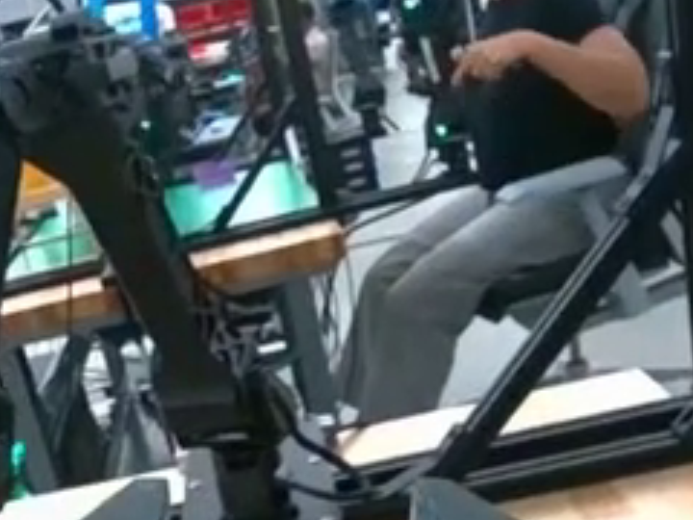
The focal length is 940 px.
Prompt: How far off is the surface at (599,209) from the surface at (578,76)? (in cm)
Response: ~28.3 cm

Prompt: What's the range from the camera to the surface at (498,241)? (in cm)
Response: ~215.3 cm

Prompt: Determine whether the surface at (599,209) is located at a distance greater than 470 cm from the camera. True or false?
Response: False

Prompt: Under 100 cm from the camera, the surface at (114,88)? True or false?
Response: True

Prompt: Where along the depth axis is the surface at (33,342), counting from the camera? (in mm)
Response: ~1884 mm

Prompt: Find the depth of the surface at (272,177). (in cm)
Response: ~207.5 cm

